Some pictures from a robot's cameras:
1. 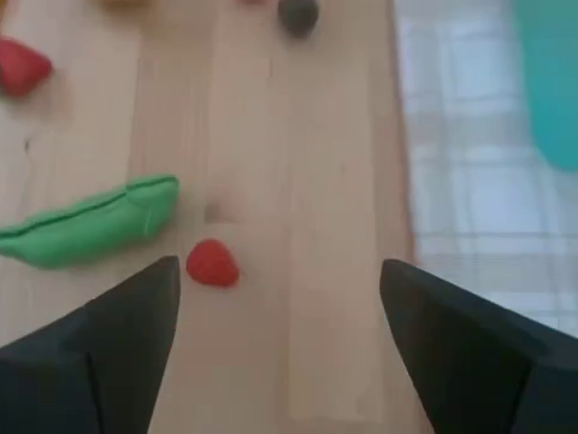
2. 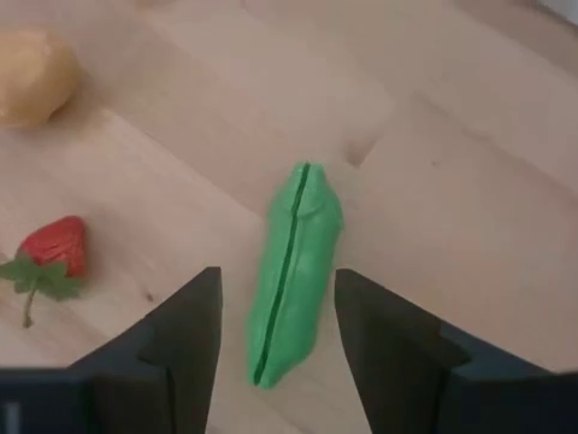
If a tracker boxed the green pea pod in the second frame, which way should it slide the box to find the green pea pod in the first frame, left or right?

left

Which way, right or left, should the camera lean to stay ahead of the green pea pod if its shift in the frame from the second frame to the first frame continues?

left

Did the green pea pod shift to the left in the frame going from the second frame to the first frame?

yes

